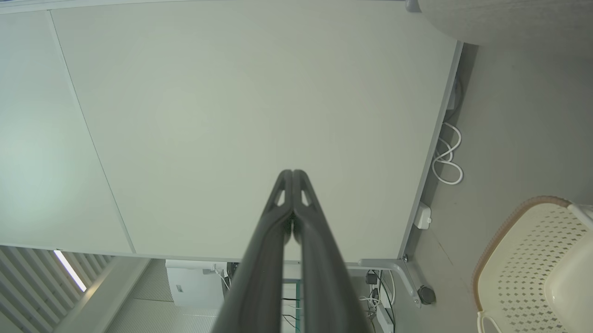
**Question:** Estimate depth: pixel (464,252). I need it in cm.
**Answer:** 68.4 centimeters

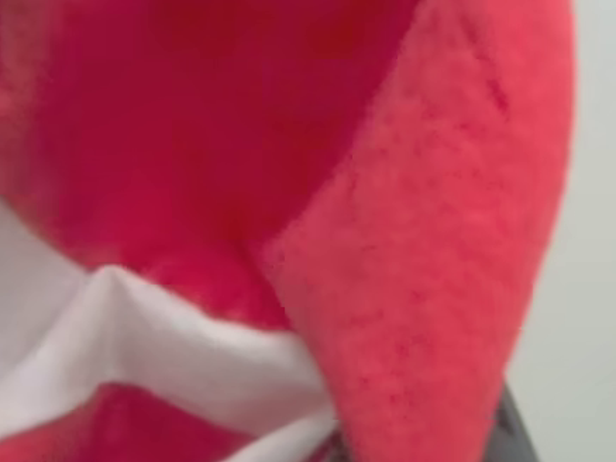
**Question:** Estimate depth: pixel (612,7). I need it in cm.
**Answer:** 51.9 centimeters

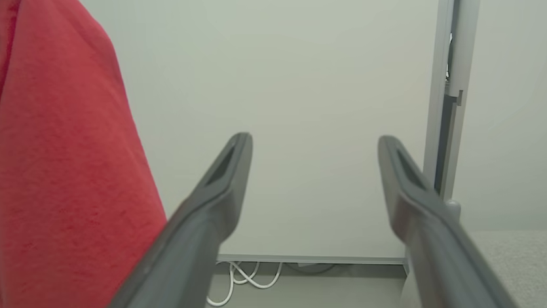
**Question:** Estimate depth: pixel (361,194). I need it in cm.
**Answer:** 74.1 centimeters

